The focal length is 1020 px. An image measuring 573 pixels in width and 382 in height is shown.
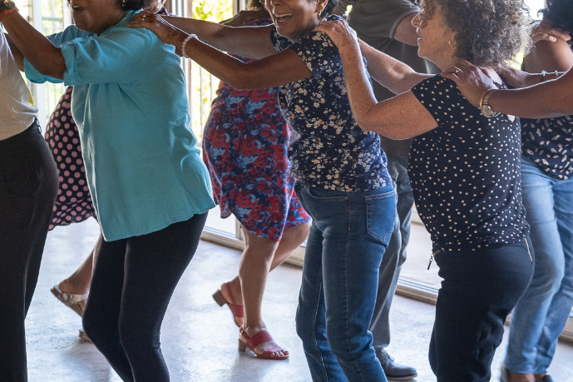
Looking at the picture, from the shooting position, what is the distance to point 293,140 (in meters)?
2.95

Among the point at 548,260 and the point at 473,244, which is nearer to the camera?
the point at 473,244

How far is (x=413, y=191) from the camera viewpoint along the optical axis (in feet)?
8.61

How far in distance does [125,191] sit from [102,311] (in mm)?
394

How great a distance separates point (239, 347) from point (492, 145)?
216 cm

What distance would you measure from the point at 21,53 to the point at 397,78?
1.09m

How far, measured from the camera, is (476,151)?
2.53m

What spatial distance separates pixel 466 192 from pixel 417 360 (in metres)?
1.85

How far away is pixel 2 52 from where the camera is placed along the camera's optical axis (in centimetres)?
285

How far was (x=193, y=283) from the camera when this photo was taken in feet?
18.1

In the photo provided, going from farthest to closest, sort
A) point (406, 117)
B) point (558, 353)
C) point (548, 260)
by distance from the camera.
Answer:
point (558, 353), point (548, 260), point (406, 117)

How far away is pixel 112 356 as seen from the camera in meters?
3.01

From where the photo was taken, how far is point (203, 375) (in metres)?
4.08

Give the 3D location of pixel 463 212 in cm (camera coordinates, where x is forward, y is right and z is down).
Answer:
(254, 44, 5)

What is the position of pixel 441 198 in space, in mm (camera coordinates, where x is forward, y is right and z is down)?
(2575, 389, 19)

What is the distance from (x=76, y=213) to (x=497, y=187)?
2303mm

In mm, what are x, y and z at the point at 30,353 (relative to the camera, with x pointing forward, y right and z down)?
(4337, -1103, 698)

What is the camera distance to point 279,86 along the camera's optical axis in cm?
289

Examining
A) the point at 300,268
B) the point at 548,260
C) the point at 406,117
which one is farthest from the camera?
the point at 300,268

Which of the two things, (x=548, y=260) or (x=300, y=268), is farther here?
(x=300, y=268)

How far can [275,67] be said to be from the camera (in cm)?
278

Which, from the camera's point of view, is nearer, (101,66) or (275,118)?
(101,66)

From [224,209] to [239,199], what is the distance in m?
0.14
